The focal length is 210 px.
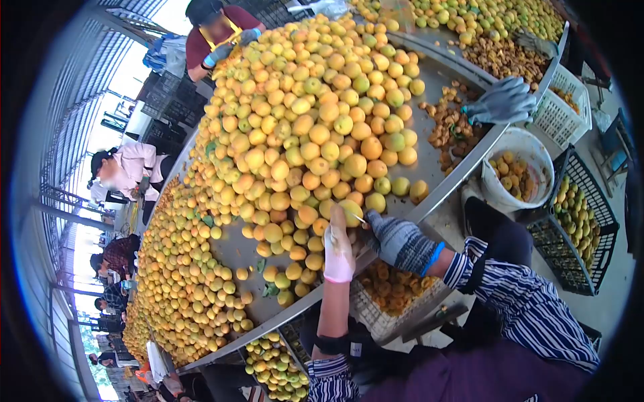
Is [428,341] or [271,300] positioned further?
[428,341]

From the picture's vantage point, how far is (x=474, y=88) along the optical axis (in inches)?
15.20

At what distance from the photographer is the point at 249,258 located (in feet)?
2.010

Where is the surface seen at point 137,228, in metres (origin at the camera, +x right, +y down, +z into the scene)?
(-3.720, 0.415, 2.718)

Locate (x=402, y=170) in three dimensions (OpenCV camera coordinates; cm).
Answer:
(18.5, -9.1, 48.0)

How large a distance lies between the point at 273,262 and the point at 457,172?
52.5 centimetres

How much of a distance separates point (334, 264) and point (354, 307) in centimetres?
36.2

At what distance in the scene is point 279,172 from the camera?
48.0 cm

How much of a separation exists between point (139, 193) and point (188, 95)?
133.0 centimetres

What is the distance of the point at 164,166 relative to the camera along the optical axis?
1.132m

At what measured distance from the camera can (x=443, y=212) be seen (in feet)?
2.436

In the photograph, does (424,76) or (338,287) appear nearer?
(338,287)

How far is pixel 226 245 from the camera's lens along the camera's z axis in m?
0.681

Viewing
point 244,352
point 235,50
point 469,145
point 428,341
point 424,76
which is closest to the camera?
point 469,145

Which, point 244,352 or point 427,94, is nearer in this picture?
point 427,94

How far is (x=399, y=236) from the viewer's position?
297 millimetres

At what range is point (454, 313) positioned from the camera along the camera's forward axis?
2.020ft

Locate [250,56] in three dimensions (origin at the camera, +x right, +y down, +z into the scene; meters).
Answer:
(-0.241, -0.470, 0.477)

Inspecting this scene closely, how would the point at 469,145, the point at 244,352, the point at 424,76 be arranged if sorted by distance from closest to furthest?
the point at 469,145
the point at 424,76
the point at 244,352

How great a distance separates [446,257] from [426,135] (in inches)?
12.40

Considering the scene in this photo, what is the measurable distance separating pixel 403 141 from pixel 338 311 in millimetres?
370

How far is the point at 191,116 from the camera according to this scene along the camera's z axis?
1.855 m

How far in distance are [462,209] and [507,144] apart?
0.330 m
